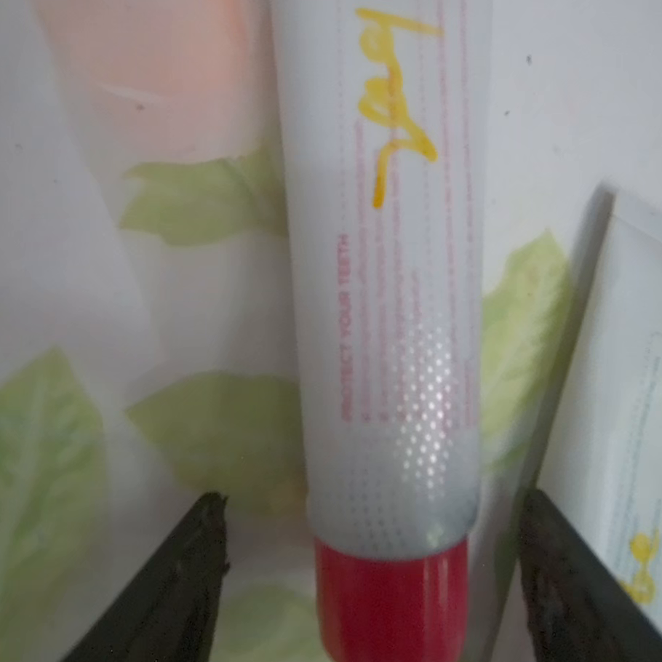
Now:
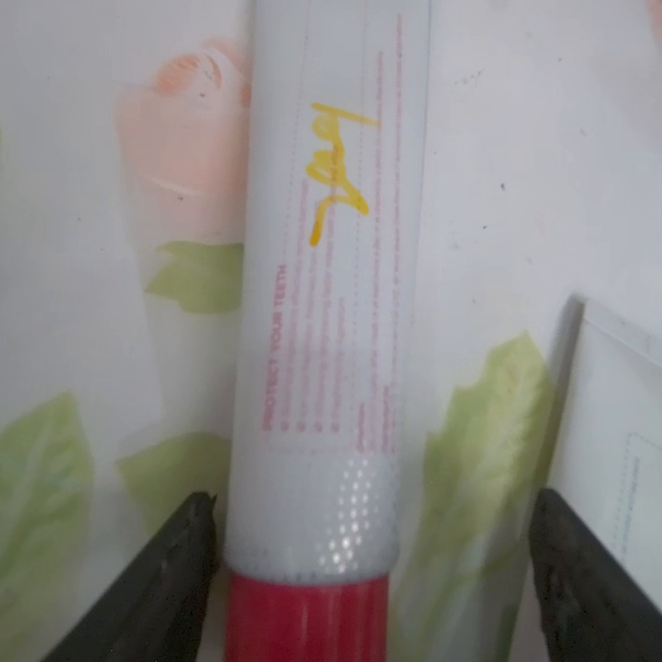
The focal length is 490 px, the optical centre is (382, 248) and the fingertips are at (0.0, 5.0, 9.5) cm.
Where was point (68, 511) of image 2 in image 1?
[84, 461]
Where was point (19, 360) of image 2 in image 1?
out of view
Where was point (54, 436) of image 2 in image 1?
[51, 393]
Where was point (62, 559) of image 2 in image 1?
[88, 504]
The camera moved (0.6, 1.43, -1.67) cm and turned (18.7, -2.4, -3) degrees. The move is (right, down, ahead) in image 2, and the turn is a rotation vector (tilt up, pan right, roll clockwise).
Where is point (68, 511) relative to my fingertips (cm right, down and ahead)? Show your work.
In image 1: (84, 461)
Lens distortion: small
With the camera's turn undone = (84, 461) rotated by (-18.7, 2.4, 3) degrees = (31, 661)
Shift in y = 661 - 511 = 150 px
Pixels from centre = 661 - 248 = 413 px
Depth = (focal length · move down - pixels from centre · move ahead) / shift = (490 · 1.43 - 413 · (-1.67)) / 150 = (700.7 - (-689.71)) / 150 = 1390.41 / 150 = 9.3 cm
Right of the camera ≈ -6.0 cm
Down from the camera ≈ 4.7 cm
From the fingertips = (right, down, depth) - fingertips = (-6.0, 4.7, 9.3) - (0.0, 5.0, 9.5) = (-6.0, -0.3, -0.2) cm
Between the fingers? no
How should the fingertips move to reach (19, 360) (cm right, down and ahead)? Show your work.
In image 1: out of view, so can't triangulate
Estimated depth ≈ 9.6 cm
Right of the camera ≈ -7.1 cm
Down from the camera ≈ 2.0 cm
From the fingertips = (right, down, depth) - fingertips = (-7.1, 2.0, 9.6) - (0.0, 5.0, 9.5) = (-7.1, -3.0, 0.1) cm
Between the fingers? no
